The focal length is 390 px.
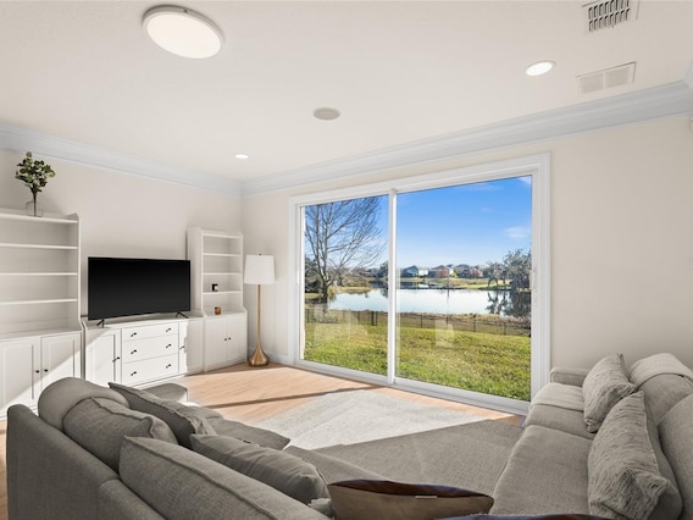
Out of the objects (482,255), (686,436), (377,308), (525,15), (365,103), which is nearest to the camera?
(686,436)

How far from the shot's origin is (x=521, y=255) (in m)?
3.76

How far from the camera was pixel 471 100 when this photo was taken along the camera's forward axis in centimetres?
312

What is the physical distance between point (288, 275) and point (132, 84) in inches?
123

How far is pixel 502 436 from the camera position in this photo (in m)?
3.11

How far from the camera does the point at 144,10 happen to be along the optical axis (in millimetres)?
2034

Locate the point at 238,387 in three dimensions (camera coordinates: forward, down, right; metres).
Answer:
(4.38, 1.45, -1.23)

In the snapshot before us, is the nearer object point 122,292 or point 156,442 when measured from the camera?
point 156,442

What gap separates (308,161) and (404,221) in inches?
56.6

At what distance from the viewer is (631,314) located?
3139 mm

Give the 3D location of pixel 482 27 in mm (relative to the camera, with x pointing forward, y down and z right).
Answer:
(2180, -1304, 763)

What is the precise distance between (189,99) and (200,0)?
121 cm

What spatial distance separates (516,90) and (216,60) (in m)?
2.19

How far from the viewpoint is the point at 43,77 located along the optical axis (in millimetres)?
2704

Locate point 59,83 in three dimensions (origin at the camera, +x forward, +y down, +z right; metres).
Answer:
(2.79, -1.29, -2.10)

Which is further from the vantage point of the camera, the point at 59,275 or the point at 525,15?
the point at 59,275

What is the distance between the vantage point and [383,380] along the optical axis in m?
4.57

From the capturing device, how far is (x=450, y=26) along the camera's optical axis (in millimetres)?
2166

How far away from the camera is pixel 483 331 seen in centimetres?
399

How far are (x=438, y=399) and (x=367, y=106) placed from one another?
2968 mm

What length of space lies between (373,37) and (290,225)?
338 centimetres

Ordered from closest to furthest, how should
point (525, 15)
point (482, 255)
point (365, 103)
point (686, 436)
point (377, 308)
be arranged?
point (686, 436), point (525, 15), point (365, 103), point (482, 255), point (377, 308)

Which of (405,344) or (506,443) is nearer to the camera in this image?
(506,443)
